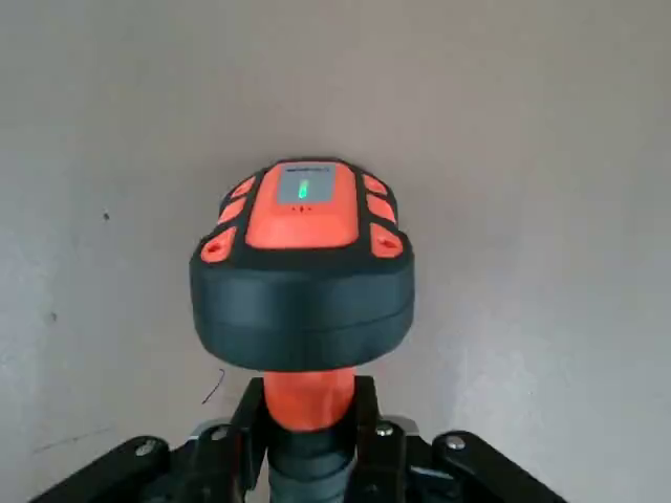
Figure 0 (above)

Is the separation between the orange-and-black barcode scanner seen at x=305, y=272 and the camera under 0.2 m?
yes

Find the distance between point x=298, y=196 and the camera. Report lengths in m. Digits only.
0.138

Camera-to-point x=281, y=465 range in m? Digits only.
0.137

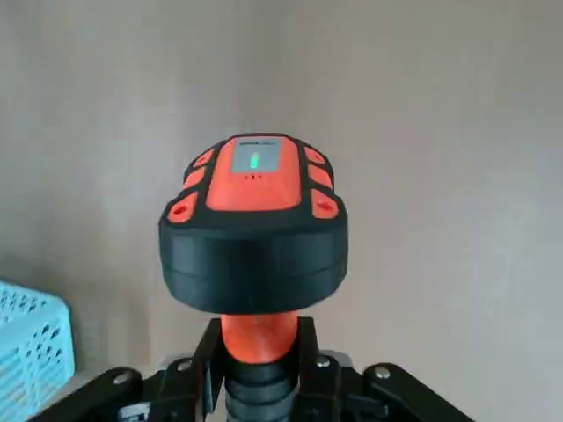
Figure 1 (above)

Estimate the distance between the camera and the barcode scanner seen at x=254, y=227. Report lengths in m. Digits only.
0.109

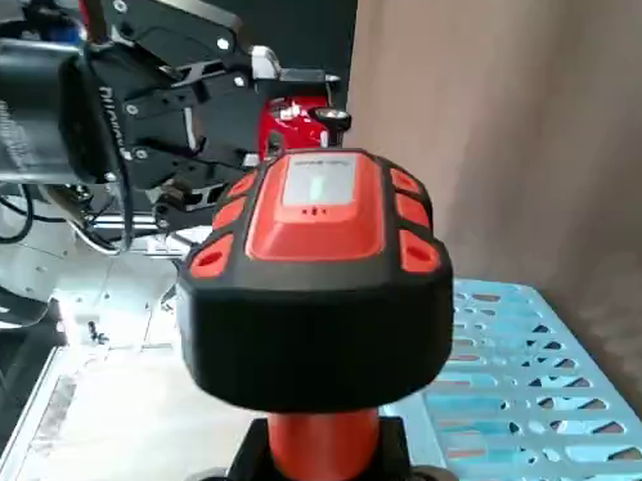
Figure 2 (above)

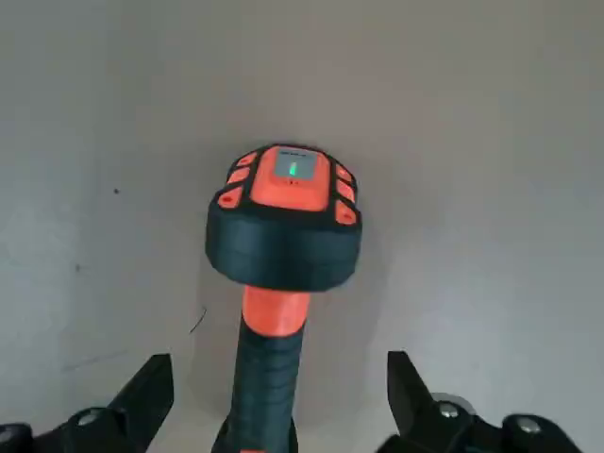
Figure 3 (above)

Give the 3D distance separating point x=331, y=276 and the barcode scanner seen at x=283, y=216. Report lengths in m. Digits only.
0.031

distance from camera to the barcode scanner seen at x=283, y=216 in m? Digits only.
0.144

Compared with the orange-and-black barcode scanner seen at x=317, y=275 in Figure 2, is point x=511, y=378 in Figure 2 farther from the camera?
yes

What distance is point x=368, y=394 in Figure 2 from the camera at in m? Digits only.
0.110

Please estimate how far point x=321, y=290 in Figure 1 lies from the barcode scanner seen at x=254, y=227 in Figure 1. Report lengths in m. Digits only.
0.032

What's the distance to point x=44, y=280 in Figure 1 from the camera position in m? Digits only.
0.570

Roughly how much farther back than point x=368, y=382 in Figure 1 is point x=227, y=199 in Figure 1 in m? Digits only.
0.021

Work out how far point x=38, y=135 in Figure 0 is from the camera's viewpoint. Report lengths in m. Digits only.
0.185

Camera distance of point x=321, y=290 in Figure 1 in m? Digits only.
0.117

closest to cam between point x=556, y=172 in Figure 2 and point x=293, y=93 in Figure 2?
point x=293, y=93 in Figure 2

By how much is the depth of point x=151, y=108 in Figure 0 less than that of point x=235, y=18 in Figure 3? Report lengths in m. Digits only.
0.034

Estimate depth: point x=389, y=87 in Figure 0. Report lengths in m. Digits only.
0.187

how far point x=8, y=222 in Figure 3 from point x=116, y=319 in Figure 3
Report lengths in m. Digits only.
0.090

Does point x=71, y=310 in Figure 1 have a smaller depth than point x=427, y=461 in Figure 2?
no

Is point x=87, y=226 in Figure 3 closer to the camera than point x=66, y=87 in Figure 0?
no

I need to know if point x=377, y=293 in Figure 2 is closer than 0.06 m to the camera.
no

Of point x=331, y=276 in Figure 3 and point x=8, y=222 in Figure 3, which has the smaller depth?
point x=331, y=276 in Figure 3

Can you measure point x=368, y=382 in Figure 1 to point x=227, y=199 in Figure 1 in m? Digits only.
0.074

